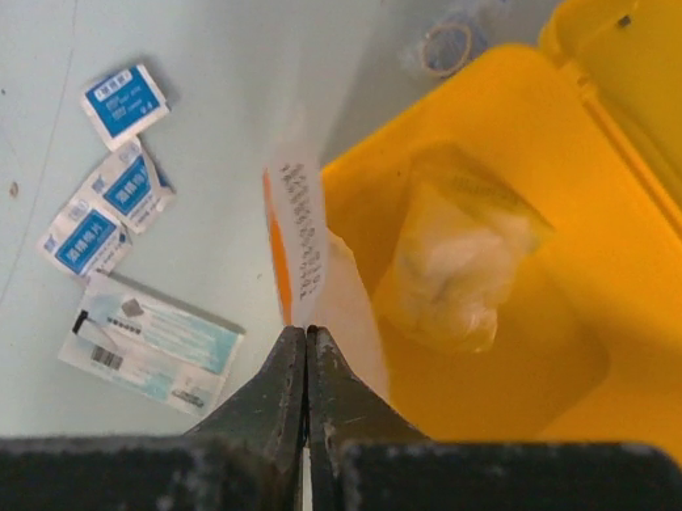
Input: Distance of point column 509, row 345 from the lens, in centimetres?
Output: 37.8
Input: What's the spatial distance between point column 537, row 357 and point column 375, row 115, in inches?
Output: 7.6
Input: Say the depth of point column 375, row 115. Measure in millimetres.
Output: 383
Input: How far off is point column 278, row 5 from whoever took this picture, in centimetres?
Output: 38.1
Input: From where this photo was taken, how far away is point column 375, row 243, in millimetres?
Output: 362
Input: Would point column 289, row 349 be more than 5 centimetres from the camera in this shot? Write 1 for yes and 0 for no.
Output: 1
